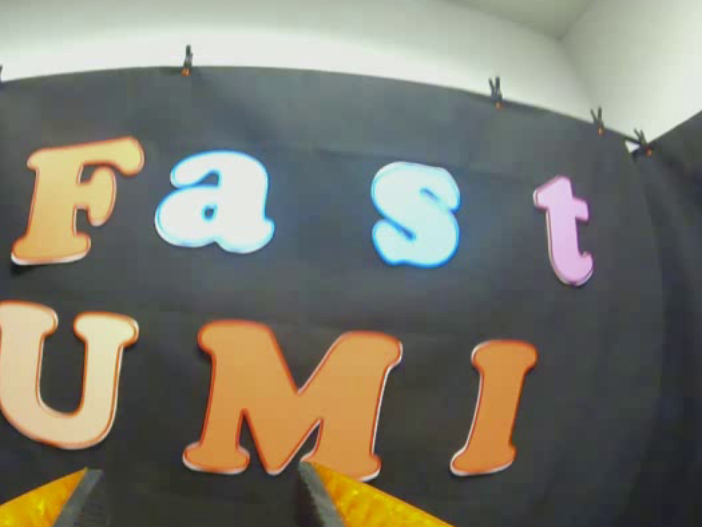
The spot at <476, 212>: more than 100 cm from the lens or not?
No

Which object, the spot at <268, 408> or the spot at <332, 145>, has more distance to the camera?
spot at <332, 145>

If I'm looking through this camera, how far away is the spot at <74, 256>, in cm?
47.3

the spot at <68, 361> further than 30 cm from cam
Yes

